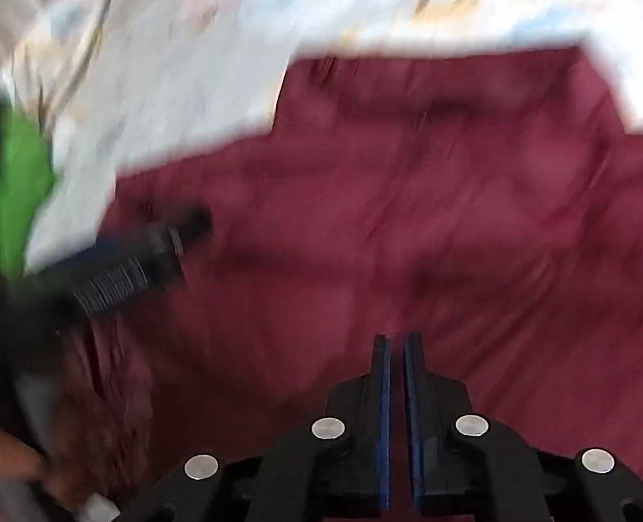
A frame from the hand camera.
Please tell me the depth of the spot at pixel (621, 422) as seen from the camera. Measure in centimetres. No need to be exact. Just the number. 11
What depth would a depth sensor at the camera report for the spot at pixel (215, 133) in centimetres? No need to be exact. Just the number. 29
Is the spot at pixel (89, 54) less than 100cm from the camera? Reply YES or NO. YES.
please estimate depth for the spot at pixel (211, 29)
Measure in centimetres. No need to be exact. Just the number. 39
